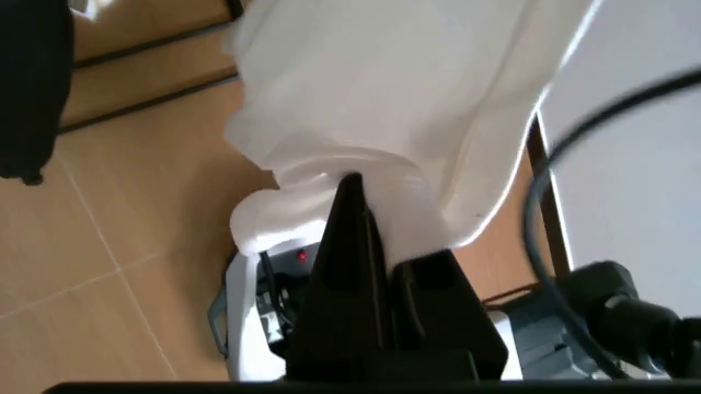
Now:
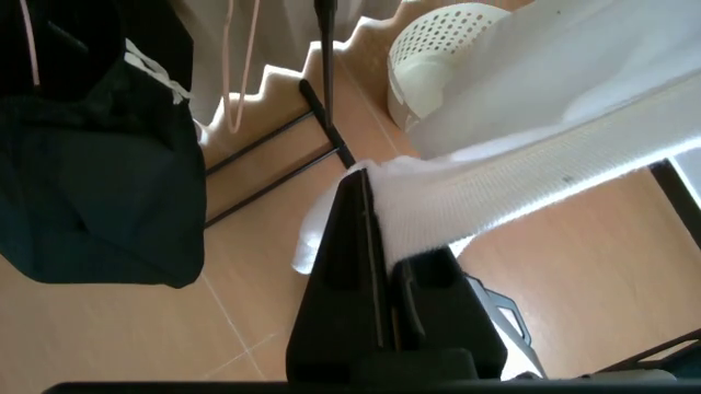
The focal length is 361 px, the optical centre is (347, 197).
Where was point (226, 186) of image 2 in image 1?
[116, 83]
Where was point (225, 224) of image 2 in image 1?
[110, 127]
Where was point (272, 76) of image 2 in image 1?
out of view
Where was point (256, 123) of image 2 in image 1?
[165, 17]
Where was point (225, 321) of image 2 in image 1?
[95, 235]
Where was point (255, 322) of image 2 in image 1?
[133, 240]
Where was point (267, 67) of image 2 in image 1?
out of view
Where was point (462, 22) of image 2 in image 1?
out of view
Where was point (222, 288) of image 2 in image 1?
[97, 198]
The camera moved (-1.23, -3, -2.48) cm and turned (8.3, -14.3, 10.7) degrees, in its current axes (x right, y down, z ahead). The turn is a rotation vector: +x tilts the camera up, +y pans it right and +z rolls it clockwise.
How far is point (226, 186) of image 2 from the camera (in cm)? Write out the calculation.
Same point in image 1: (116, 83)
Lens distortion: small
With the camera's turn undone = (116, 83) rotated by (-8.3, 14.3, -10.7) degrees = (221, 178)
Parallax in y = 178 - 186 = -8 px, too small to triangulate
Depth by eye ~ 130.5 cm
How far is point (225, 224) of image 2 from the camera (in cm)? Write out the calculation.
Same point in image 1: (110, 127)
Lens distortion: small
With the camera's turn undone = (110, 127) rotated by (-8.3, 14.3, -10.7) degrees = (221, 217)
Parallax in y = 217 - 224 = -7 px, too small to triangulate
Depth by eye ~ 129.2 cm
